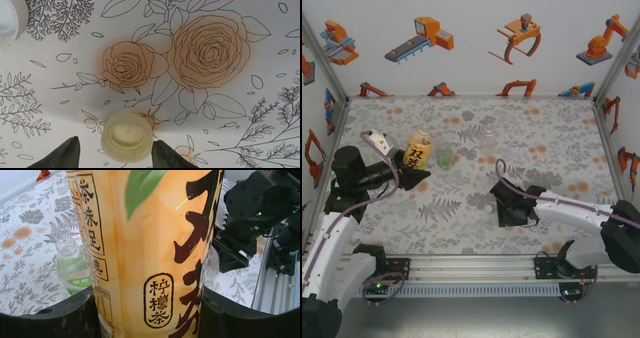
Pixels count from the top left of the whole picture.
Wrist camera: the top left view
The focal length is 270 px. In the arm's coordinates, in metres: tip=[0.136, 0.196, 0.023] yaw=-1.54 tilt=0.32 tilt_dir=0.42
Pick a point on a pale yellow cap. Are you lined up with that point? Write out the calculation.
Pale yellow cap: at (127, 137)
Spot straight below the gripper: (116, 134)
Offset right in the picture ≈ 0.007 m
Offset up in the picture ≈ -0.002 m
Picture right, in the arm's axes = (cos(yaw), sin(yaw)) = (cos(-1.54), sin(-1.54)) = (0.031, -1.000)
Picture up, in the arm's axes = (-sin(yaw), cos(yaw)) = (1.000, 0.031)
Move = offset right · picture right + offset up · picture up = 0.007 · (0.031, -1.000) + (-0.002) · (1.000, 0.031) = (-0.002, -0.007) m
Target = tip + move = (0.136, 0.196) + (-0.002, -0.007) = (0.134, 0.189) m
Distance to move = √((-0.002)² + (-0.007)²) = 0.007 m
Lined up (within 0.02 m)? 0.007 < 0.02, so yes
